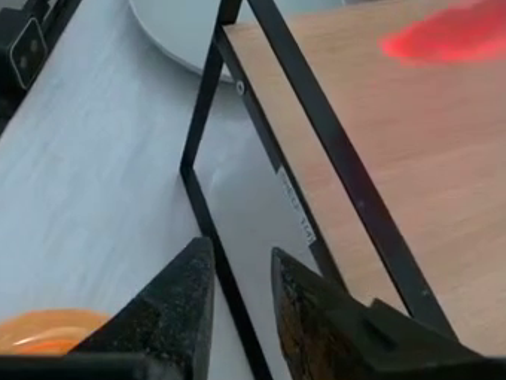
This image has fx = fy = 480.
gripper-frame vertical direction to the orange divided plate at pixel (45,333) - down
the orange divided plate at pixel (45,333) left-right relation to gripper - left
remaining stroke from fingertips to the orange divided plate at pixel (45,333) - 14.3 cm
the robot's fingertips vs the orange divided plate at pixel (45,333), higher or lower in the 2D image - higher
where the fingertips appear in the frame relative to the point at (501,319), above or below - above
